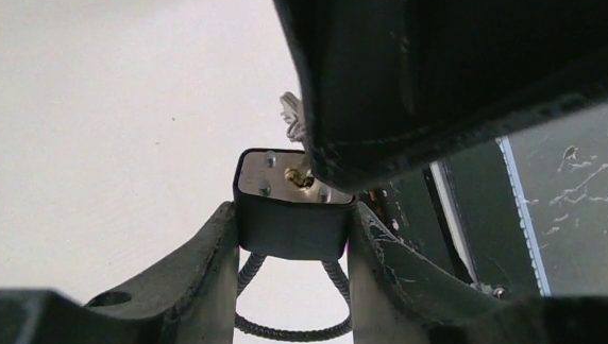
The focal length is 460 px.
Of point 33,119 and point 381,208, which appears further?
point 381,208

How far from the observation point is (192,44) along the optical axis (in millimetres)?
345

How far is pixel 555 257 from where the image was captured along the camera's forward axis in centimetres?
44.3

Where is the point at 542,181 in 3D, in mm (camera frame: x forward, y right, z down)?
(427, 224, 8)

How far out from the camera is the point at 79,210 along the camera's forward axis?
34.4 cm

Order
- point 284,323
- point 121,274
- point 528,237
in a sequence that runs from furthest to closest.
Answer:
point 528,237 → point 284,323 → point 121,274

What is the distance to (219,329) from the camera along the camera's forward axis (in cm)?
9.5

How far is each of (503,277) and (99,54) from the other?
39.9 cm

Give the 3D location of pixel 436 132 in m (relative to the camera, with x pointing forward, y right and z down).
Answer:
(0.078, 0.023, -0.007)

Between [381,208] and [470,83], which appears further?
[381,208]

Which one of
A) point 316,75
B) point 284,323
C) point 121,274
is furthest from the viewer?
point 284,323

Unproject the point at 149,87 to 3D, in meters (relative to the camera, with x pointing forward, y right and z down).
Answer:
(0.343, -0.117, -0.064)

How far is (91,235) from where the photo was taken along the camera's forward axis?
1.144 feet

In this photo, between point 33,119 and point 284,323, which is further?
point 284,323

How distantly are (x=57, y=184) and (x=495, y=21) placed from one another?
349 millimetres

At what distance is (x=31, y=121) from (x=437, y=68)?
0.338 metres

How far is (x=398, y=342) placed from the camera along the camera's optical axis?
0.231 feet

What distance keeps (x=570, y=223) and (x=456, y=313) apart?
1.460ft

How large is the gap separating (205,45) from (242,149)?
0.280ft

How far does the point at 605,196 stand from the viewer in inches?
17.61

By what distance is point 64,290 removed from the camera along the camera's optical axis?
0.350 meters

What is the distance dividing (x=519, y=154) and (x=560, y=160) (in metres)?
0.047

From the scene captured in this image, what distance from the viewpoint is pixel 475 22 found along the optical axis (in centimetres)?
6.1
